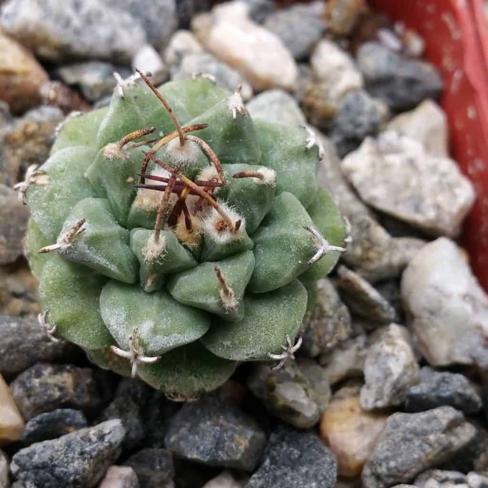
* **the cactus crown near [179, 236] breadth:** 1.2 inches
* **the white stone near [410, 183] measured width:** 0.4 inches
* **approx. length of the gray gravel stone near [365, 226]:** 0.8 inches
